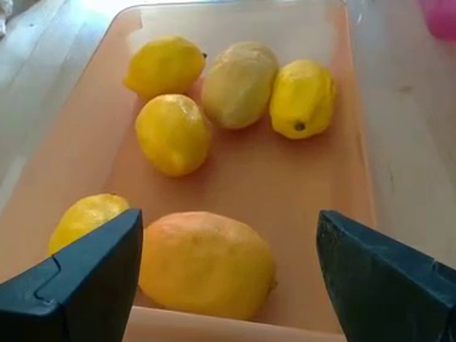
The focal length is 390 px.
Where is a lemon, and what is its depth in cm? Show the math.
Position in the image: (172, 125)
Edge pixels: (155, 97), (192, 172)
Apparent size = √((192 - 155)² + (172 - 97)²) = 84 px
Real size ≈ 5.8 cm
Distance from the camera = focal length × real size / apparent size = 390 × 5.8 / 84 = 26.9 cm
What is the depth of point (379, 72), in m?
0.33
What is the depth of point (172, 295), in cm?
18.3
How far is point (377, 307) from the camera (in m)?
0.08
